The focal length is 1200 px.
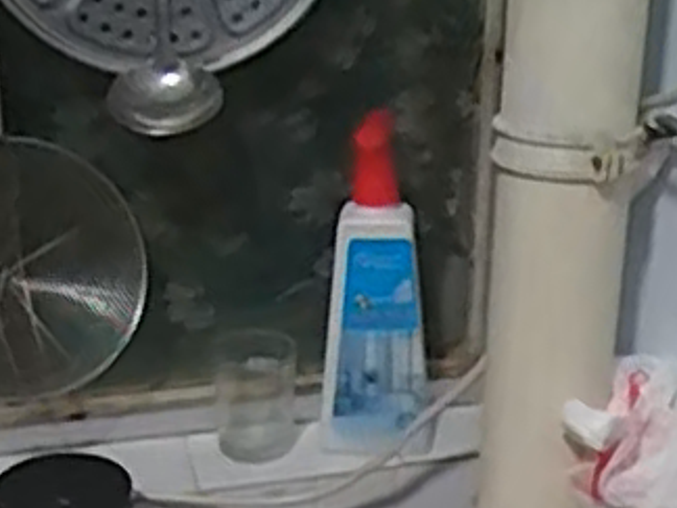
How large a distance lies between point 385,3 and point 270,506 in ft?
1.196

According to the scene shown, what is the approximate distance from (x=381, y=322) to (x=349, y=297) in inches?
1.12

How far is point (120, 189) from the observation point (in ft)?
2.849

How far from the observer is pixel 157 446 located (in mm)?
891

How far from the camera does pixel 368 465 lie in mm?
853

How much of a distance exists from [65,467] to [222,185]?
0.232m

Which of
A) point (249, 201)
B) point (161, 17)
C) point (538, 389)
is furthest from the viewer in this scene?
point (249, 201)

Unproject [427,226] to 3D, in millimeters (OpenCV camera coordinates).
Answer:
(69, -21, 933)

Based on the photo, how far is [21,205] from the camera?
2.737 ft

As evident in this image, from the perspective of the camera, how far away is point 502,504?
73.1cm

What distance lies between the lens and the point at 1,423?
0.865 metres

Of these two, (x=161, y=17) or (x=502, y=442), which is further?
(x=161, y=17)

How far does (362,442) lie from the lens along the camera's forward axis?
2.849 ft

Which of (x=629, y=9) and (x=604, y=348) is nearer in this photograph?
(x=629, y=9)

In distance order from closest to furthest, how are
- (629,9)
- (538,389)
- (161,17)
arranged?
1. (629,9)
2. (538,389)
3. (161,17)

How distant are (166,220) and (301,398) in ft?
0.533

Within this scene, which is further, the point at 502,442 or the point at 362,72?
the point at 362,72

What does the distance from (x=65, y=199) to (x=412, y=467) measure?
1.025 feet

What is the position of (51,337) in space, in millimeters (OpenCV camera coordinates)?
(-201, 59, 846)

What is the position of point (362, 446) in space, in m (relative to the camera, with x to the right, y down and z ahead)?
(0.017, 0.139, 0.867)

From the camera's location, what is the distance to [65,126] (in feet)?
2.700

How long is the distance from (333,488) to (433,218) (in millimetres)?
222

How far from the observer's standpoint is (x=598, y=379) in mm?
704
